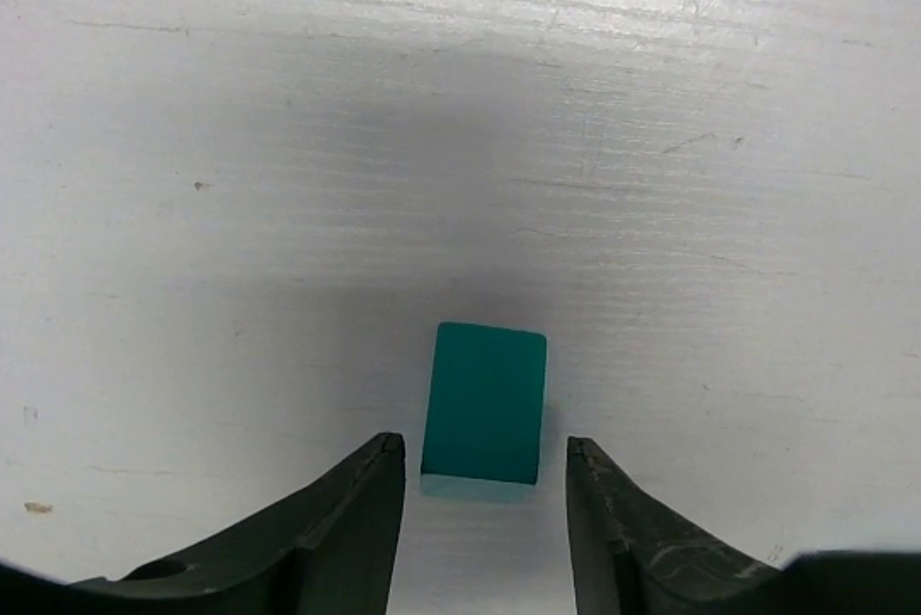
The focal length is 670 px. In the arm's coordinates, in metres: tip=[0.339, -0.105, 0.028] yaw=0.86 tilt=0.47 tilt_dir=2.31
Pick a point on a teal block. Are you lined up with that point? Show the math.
Teal block: at (482, 430)
Where the gripper would land: (482, 451)
Gap right in the picture ≈ 0.000 m
Gap up in the picture ≈ 0.008 m
Picture right, in the arm's axes = (cos(yaw), sin(yaw)) = (cos(0.86), sin(0.86)) = (0.652, 0.758)
Picture up, in the arm's axes = (-sin(yaw), cos(yaw)) = (-0.758, 0.652)
Move = gap right × picture right + gap up × picture up = 0.000 × (0.652, 0.758) + 0.008 × (-0.758, 0.652) = (-0.006, 0.005) m
Target = tip + move = (0.339, -0.105) + (-0.006, 0.005) = (0.333, -0.100) m
Length of the move = √((-0.006)² + 0.005²) = 0.008 m
Lined up (within 0.02 m)? 0.008 < 0.02, so yes
